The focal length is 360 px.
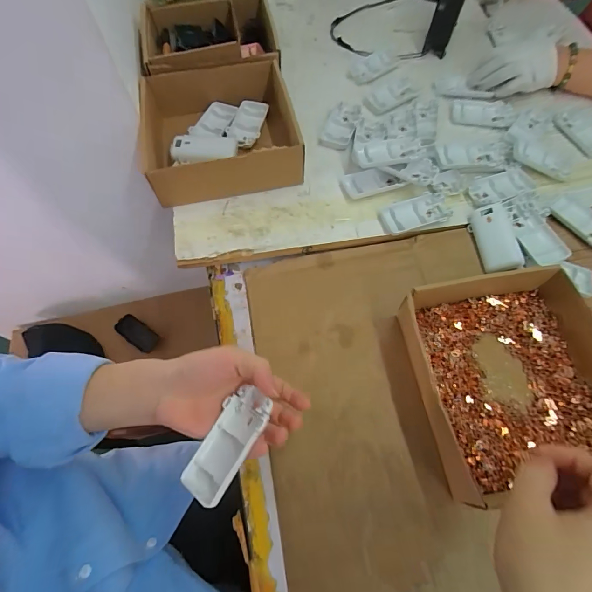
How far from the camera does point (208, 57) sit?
0.525 metres

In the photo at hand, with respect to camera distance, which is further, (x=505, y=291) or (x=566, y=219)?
(x=566, y=219)

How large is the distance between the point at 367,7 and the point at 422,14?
10.6 cm

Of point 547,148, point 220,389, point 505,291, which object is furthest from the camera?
point 547,148

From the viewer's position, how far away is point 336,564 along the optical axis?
0.345 m

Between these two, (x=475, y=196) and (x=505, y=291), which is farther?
(x=475, y=196)

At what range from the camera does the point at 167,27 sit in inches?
23.77

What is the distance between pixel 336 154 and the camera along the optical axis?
54.8 cm

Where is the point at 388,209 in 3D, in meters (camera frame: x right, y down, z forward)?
(0.127, -0.119, 0.488)

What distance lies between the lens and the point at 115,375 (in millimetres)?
322

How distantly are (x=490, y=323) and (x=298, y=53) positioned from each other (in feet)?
1.851

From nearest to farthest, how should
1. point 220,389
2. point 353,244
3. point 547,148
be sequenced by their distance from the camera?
1. point 220,389
2. point 353,244
3. point 547,148

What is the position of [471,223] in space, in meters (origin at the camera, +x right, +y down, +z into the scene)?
(0.238, -0.099, 0.481)

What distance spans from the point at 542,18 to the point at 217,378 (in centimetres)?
87.1

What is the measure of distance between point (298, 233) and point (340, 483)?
0.992ft

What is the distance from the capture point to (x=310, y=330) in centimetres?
43.4

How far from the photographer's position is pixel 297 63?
2.042 ft

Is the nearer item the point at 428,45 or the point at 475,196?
the point at 475,196

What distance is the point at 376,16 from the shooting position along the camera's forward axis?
688mm

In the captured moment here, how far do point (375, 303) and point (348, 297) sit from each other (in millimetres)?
35

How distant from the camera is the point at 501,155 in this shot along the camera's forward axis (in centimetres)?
52.2

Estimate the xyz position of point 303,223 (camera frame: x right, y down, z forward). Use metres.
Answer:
(0.010, -0.099, 0.483)

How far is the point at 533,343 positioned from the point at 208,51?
1.923 feet
